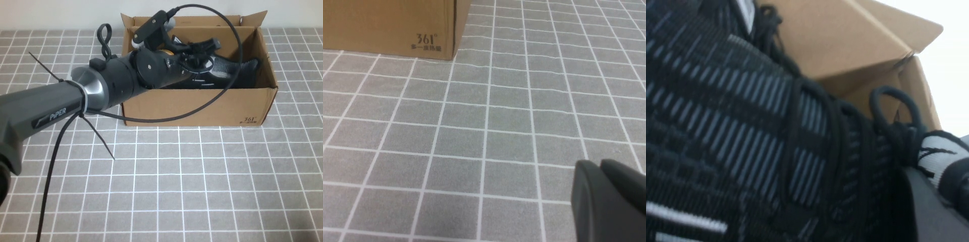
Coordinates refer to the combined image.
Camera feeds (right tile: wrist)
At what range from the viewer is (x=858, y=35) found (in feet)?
0.844

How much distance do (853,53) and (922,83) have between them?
0.073 meters

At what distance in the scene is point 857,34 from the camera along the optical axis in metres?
0.257

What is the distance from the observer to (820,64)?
27.1 centimetres

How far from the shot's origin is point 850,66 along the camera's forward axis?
0.272m

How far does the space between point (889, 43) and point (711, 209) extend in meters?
0.227

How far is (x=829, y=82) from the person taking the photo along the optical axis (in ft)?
0.943

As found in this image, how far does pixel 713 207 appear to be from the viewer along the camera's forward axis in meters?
0.077

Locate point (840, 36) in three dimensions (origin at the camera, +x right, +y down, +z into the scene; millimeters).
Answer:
(29, -75, 257)

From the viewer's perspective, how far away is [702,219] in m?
0.076

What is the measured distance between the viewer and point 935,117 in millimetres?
279

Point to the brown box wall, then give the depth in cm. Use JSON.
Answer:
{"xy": [848, 45], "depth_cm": 26.2}

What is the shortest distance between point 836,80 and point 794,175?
0.207 metres

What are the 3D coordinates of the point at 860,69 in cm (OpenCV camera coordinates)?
(4.9, -5.1, 27.7)
